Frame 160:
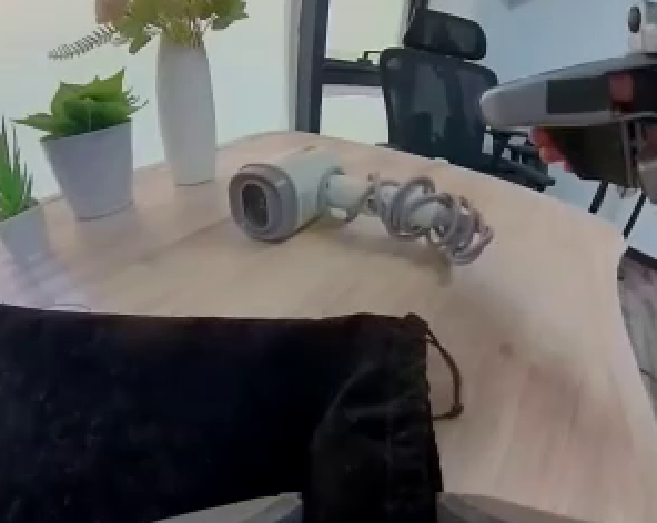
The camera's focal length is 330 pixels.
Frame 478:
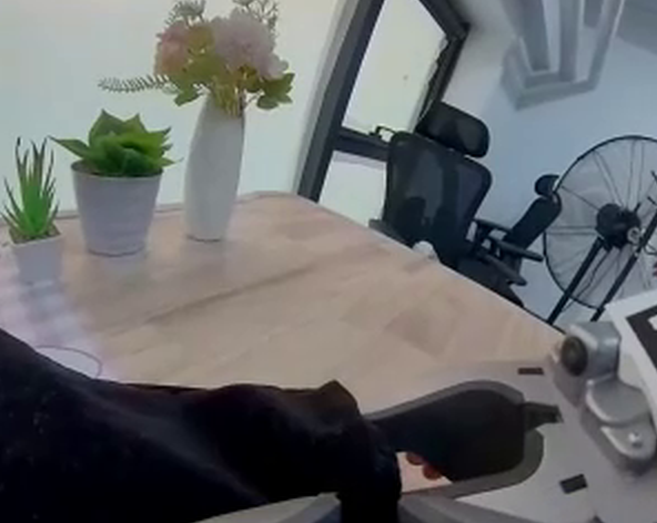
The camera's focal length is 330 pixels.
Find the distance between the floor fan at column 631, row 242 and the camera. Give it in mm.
1202
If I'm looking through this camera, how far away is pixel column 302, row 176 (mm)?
1438
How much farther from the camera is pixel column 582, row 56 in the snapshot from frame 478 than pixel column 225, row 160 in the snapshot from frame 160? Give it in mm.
1257
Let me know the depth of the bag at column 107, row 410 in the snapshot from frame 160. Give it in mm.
147
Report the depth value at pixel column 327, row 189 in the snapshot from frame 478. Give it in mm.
1620
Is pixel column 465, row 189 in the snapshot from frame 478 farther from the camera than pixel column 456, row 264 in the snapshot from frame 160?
yes
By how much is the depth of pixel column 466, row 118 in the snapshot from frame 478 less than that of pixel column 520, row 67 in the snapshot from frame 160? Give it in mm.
882
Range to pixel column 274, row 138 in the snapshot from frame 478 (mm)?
1279
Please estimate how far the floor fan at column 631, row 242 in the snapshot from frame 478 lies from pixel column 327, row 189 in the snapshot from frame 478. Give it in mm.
1458
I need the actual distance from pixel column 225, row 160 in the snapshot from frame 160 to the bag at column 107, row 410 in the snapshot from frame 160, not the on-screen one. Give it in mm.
505
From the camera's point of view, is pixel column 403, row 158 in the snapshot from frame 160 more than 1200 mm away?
no
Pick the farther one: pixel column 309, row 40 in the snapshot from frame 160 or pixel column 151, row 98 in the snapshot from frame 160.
pixel column 309, row 40 in the snapshot from frame 160
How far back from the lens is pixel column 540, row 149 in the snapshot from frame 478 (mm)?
2481
